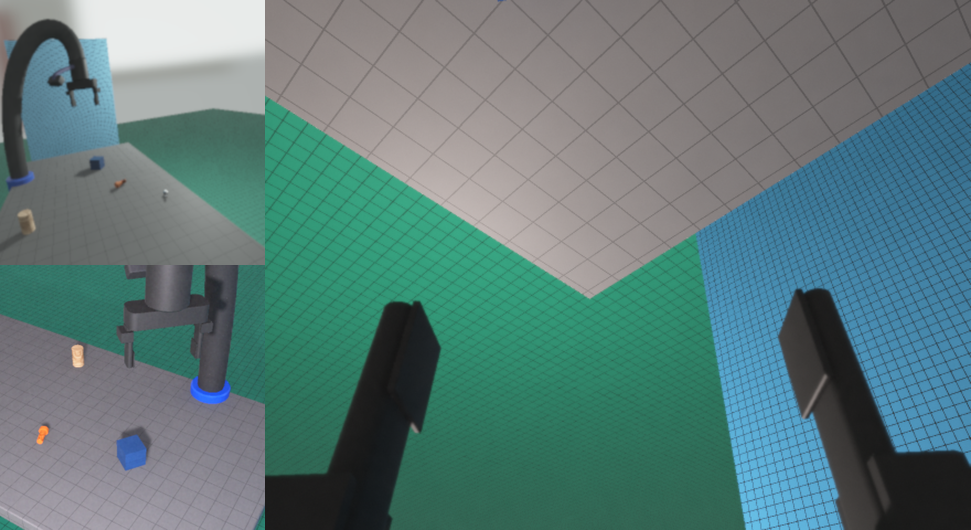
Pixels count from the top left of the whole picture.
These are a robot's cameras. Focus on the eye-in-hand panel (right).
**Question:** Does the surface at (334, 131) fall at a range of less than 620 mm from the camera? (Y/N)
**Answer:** Y

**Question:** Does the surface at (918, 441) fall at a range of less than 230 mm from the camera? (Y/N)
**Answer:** N

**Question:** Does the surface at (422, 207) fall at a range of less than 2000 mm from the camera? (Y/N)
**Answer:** Y

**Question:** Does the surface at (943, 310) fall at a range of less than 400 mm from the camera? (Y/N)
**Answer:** N

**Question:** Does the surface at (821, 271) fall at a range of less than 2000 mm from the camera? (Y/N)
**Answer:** Y

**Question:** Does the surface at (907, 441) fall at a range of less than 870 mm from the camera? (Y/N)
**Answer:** Y

